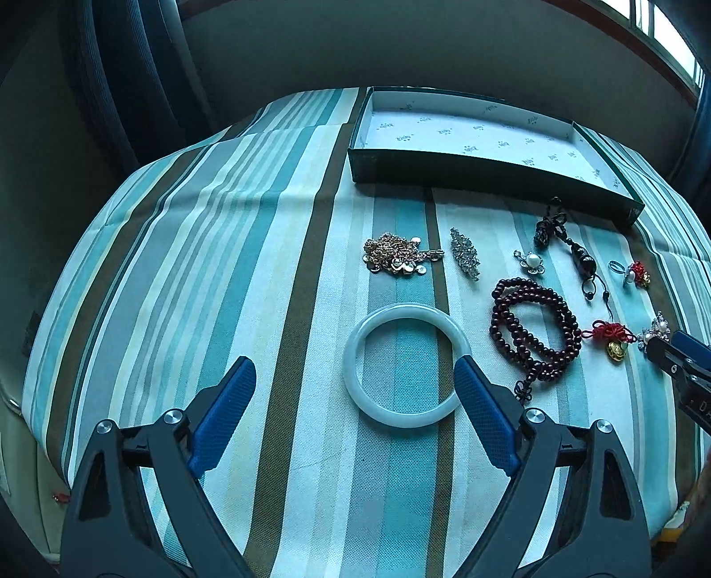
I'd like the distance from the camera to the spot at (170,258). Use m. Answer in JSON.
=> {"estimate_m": 0.205}
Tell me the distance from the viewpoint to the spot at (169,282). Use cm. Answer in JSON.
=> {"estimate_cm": 18.8}
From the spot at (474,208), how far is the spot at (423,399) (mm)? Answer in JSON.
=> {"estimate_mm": 157}
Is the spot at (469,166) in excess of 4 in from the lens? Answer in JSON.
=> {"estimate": true}
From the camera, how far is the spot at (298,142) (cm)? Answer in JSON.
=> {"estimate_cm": 29.3}
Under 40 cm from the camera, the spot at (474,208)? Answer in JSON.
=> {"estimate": true}
